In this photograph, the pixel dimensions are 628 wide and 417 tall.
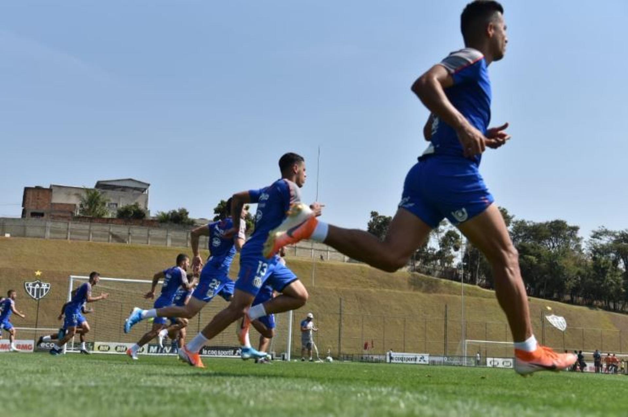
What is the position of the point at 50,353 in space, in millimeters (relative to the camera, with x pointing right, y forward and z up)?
(-5907, 15797, -3252)

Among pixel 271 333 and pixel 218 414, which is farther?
pixel 271 333

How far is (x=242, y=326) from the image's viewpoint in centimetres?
817

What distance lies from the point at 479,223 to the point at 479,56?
117 centimetres

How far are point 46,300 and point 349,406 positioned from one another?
55.1m

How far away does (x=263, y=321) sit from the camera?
10.5m

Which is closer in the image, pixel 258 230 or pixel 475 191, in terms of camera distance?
pixel 475 191

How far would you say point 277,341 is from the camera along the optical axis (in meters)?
48.8

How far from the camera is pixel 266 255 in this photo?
489 centimetres

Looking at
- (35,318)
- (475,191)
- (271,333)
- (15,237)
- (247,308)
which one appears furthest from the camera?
(15,237)

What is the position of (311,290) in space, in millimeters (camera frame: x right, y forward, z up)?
(-220, 63375, -7405)

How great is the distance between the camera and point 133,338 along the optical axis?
4775cm

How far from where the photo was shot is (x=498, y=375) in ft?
33.1

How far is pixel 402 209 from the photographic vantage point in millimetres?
5020

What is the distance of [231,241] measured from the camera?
10.5m

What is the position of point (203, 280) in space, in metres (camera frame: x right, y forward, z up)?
(-1.58, 10.16, -1.03)

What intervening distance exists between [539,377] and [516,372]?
4.54 m

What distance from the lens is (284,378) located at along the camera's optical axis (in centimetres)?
574

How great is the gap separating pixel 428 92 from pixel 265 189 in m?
3.45

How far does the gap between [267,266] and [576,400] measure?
375 cm

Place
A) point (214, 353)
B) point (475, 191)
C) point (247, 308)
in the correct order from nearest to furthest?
1. point (475, 191)
2. point (247, 308)
3. point (214, 353)

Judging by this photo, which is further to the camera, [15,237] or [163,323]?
[15,237]

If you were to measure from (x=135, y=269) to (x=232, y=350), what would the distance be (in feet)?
123
